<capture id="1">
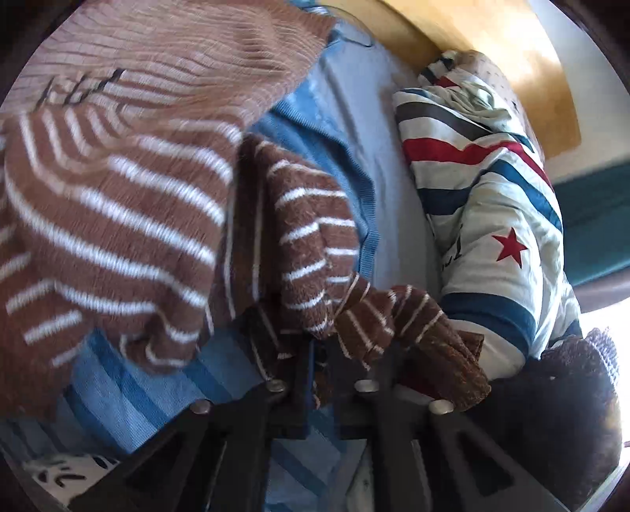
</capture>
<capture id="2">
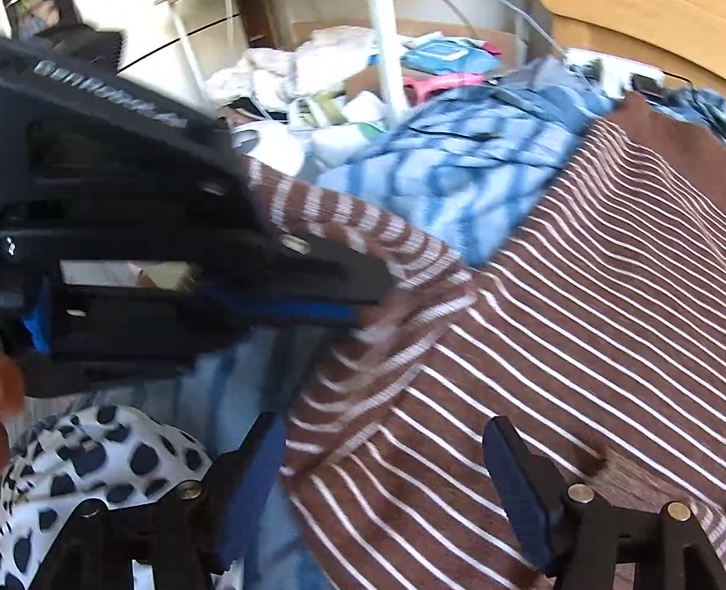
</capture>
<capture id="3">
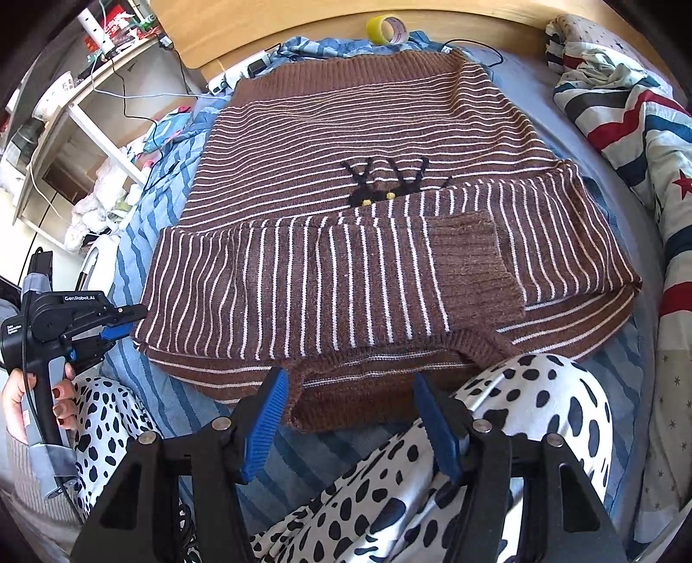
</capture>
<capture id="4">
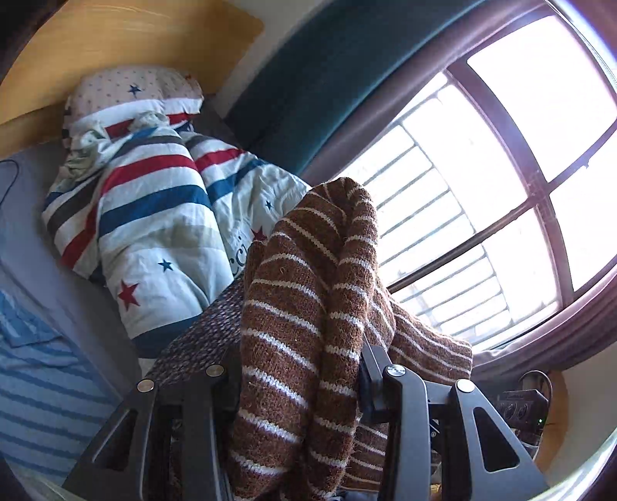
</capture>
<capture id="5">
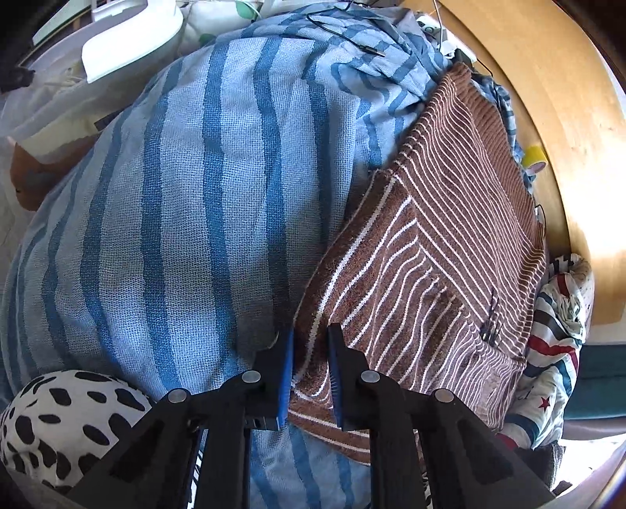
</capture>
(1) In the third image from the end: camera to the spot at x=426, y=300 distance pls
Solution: 7.5 inches
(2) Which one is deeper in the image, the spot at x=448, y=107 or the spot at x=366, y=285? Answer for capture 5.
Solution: the spot at x=448, y=107
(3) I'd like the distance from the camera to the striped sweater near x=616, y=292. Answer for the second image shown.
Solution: 8.0 inches
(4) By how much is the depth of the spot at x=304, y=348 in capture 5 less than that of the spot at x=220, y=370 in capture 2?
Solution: 2.6 inches
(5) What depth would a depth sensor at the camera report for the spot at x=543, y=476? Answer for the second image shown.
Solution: 3.0 inches
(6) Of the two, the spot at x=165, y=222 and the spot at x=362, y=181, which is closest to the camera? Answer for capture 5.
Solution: the spot at x=165, y=222
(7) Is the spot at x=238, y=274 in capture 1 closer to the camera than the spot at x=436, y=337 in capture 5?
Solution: yes
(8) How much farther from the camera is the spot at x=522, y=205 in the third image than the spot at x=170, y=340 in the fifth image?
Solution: 2.4 inches
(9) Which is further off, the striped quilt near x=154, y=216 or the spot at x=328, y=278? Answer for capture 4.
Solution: the striped quilt near x=154, y=216
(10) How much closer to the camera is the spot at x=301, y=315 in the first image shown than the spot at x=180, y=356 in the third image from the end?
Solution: 5.4 inches
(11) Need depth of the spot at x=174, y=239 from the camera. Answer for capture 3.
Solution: 10.8 inches
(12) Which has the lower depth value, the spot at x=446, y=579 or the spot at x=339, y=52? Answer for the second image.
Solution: the spot at x=446, y=579
